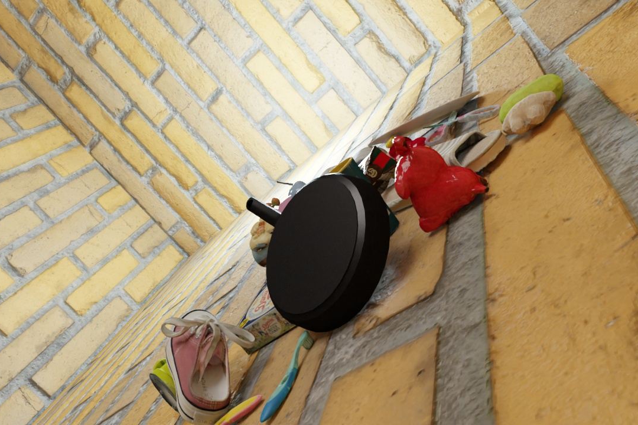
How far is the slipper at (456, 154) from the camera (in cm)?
80.9
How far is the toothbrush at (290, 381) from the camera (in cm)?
61.5
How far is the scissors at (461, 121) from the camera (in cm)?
94.4
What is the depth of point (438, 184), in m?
0.611
